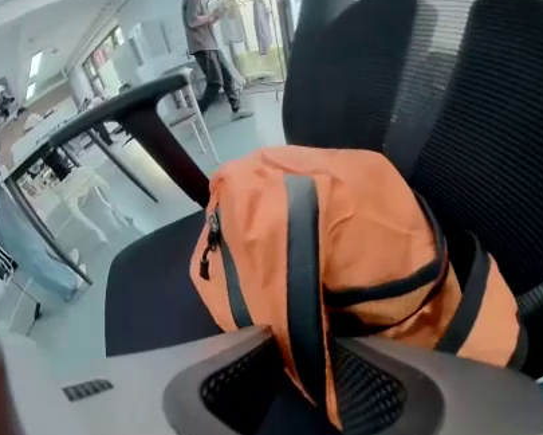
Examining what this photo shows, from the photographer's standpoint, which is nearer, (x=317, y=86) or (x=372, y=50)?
(x=372, y=50)

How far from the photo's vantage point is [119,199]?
1.672 m

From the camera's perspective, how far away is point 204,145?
6.073 feet

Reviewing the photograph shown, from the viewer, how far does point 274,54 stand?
98.64 inches

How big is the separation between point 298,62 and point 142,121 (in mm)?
258

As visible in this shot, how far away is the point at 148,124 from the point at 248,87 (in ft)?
10.933

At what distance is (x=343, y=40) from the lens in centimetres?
18.1

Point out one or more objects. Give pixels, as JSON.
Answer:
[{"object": "orange bag", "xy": [331, 236]}, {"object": "zipper", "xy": [212, 239]}]

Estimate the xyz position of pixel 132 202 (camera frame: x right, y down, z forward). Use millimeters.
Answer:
(-1160, -132, 1561)

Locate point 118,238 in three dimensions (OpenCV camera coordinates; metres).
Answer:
(-1.079, 0.136, 1.287)

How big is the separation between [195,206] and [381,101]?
4.218 feet

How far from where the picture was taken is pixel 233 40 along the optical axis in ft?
7.966

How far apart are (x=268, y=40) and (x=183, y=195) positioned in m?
2.380

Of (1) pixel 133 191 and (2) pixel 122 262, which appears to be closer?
(2) pixel 122 262

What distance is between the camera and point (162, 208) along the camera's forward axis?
137.2 cm

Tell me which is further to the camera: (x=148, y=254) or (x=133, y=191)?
(x=133, y=191)

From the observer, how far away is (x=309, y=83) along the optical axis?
9.84 inches

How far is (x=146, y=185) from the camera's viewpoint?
1.669m
